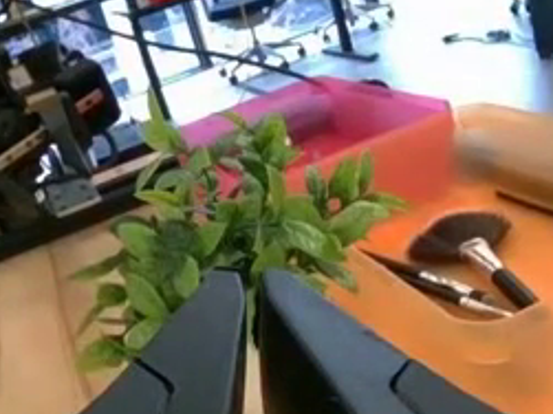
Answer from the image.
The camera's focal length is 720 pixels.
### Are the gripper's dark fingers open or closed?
The fingers are closed or very nearly so, with their tips together.

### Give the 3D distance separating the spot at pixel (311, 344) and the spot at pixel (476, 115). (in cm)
approximately 51.3 centimetres

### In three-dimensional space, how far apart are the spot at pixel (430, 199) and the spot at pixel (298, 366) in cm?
approximately 50.3 centimetres

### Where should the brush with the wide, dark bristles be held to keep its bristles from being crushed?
By its handle

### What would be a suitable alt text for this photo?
A robot gripper reaches toward a leafy green plant beside pink and orange bins on a wooden table.

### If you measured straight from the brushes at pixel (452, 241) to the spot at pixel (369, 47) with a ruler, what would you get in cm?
approximately 454.8 centimetres

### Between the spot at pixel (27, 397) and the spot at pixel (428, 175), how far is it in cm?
approximately 33.5 centimetres

